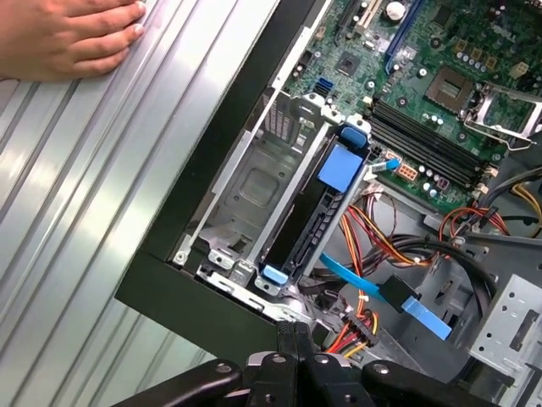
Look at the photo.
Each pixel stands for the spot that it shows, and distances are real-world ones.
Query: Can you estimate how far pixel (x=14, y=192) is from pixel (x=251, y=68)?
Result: 339 mm
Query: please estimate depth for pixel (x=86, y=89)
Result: 382 mm
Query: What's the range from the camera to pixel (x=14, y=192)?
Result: 381 mm
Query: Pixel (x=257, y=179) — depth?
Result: 377 mm
